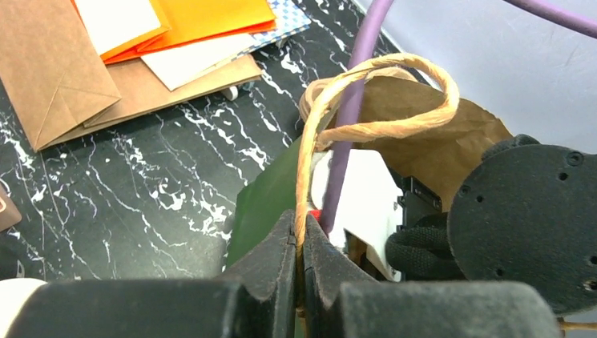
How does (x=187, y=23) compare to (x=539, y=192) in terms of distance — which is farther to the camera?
(x=187, y=23)

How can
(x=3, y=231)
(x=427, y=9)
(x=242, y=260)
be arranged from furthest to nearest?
(x=427, y=9) → (x=3, y=231) → (x=242, y=260)

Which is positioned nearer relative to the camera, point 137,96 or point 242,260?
point 242,260

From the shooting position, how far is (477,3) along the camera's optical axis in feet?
2.00

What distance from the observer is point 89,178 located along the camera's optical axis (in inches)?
16.77

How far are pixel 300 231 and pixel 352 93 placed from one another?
2.13 inches

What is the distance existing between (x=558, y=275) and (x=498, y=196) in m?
0.03

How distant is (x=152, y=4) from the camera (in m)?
0.47

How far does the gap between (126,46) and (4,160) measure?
196 millimetres

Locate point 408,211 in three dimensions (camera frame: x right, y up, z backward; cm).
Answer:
(6.8, -2.6, -21.2)

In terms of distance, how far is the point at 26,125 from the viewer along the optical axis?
0.41 m

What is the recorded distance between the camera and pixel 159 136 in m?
0.47

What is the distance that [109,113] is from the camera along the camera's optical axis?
426 millimetres

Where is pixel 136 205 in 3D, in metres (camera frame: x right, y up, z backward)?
(-0.200, -0.045, -0.429)

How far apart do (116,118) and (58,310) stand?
0.45 m

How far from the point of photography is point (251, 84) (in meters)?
0.54

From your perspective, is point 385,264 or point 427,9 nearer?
point 385,264

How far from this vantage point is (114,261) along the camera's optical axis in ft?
1.30

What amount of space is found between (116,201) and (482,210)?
0.41 metres

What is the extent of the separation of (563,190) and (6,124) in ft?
1.78

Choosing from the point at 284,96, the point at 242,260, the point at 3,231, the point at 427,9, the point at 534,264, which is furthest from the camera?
the point at 427,9

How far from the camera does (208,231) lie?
443 mm

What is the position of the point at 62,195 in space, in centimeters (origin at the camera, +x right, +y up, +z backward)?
(-27.8, -3.1, -40.9)
